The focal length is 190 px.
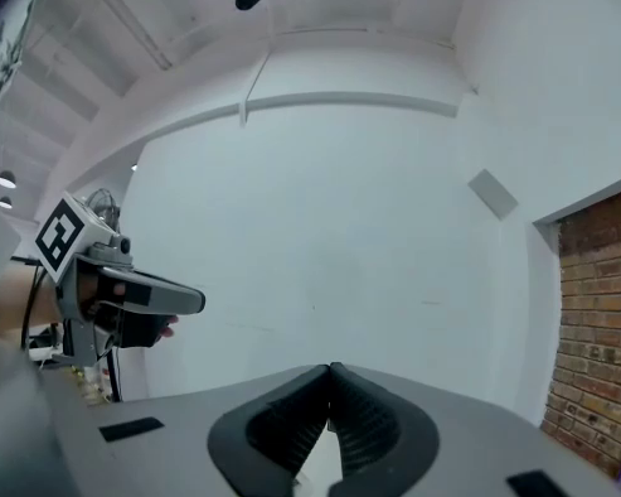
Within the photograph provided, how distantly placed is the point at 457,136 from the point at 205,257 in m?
1.603

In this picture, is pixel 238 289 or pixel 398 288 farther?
pixel 238 289

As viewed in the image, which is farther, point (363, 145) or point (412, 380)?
point (363, 145)

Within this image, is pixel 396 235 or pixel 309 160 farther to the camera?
pixel 309 160

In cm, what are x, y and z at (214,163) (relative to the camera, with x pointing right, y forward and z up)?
(-61.6, 112.7, 54.8)

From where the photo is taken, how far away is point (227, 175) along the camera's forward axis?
107.3cm

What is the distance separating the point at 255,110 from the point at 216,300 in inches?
50.05

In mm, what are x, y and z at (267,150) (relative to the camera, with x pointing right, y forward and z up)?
(-255, 1060, 573)

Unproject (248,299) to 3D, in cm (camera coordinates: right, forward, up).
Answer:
(-29.3, 86.1, -23.7)

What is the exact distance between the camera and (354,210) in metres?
0.868

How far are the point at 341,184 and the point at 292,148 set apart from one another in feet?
1.244

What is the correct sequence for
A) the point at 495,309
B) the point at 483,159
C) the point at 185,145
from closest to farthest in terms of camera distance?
the point at 495,309 → the point at 483,159 → the point at 185,145

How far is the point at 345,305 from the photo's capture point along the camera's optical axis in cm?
77.0

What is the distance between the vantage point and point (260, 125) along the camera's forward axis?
113.6cm

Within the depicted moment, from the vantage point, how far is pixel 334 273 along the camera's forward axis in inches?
32.05

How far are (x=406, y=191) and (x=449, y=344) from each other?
743 mm

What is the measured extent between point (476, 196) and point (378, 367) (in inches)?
38.60

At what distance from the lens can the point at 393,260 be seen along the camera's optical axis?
778 mm

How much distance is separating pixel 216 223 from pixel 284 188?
0.418m

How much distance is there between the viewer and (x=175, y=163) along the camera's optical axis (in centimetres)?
122.9

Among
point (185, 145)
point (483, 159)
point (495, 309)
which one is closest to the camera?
point (495, 309)

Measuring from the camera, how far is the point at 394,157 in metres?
0.902

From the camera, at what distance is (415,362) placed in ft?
2.137
